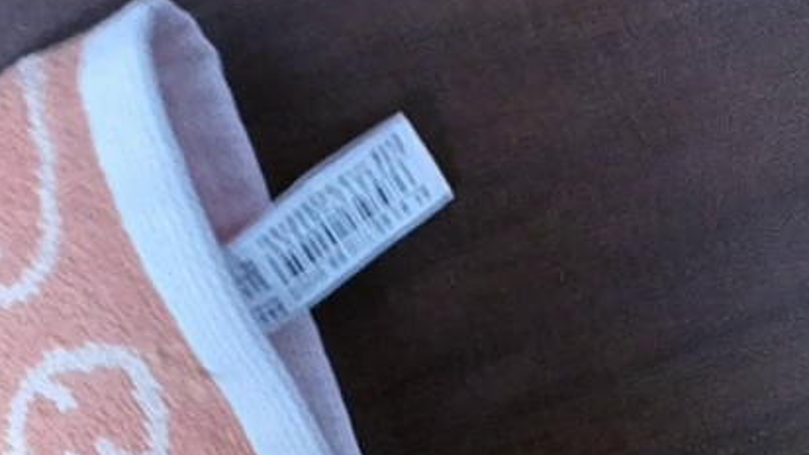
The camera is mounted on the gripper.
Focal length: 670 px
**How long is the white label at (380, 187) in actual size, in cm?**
3.7cm or so.

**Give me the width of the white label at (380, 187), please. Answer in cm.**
Around 1.6cm, I'd say.

